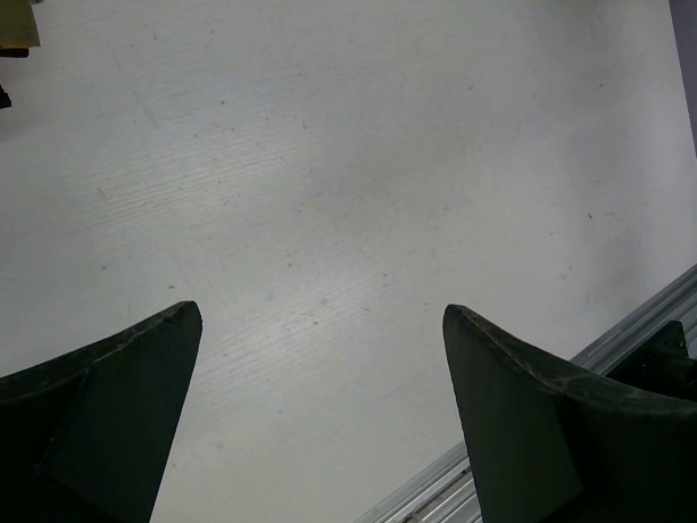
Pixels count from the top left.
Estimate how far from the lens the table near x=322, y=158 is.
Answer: Approx. 38.3 cm.
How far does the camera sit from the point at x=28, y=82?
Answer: Approx. 28.1 cm.
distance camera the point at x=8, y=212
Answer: Approx. 27.7 cm.
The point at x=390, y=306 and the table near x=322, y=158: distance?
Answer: Approx. 14.9 cm.
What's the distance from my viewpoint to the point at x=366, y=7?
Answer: Approx. 40.1 cm.
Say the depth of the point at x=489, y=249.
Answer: Approx. 48.0 cm.
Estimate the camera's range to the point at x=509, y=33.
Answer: Approx. 48.8 cm.
